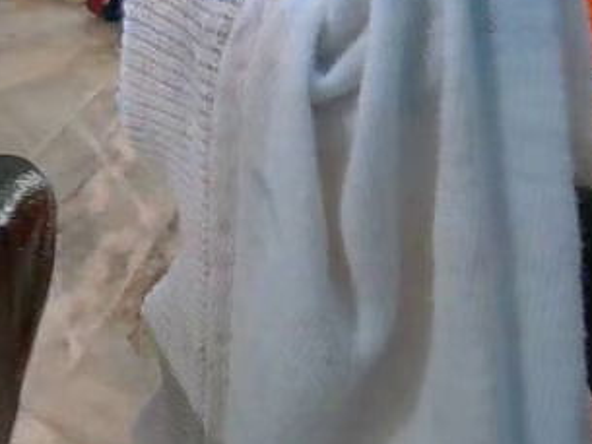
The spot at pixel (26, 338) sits 9 cm from the camera.
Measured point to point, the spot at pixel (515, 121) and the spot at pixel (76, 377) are 103 cm apart.
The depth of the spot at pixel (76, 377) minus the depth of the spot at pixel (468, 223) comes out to 96 cm.
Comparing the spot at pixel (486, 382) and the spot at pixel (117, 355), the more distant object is the spot at pixel (117, 355).
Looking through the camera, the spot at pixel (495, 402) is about 8 cm away.
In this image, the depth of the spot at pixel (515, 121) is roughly 8 cm.
